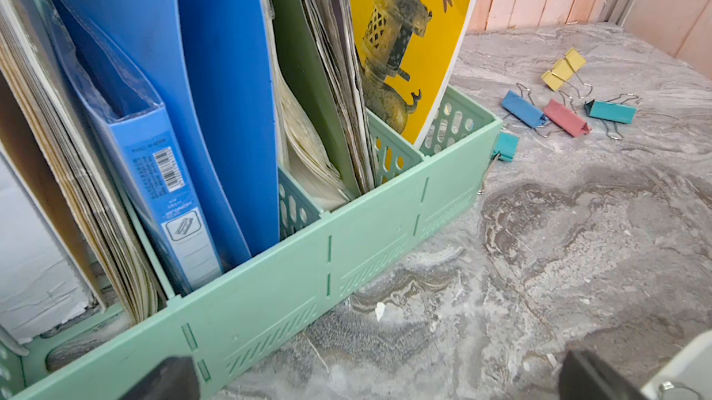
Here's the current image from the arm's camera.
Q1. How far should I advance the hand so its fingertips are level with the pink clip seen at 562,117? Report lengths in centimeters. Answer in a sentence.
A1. Measured along the approach axis, the fingertips are short of the pink clip seen at 562,117 by 35.1 centimeters.

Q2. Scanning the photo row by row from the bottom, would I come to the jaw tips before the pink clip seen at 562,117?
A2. Yes.

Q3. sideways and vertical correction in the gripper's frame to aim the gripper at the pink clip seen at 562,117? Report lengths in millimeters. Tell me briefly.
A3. Move the gripper 213 millimeters right and 84 millimeters down.

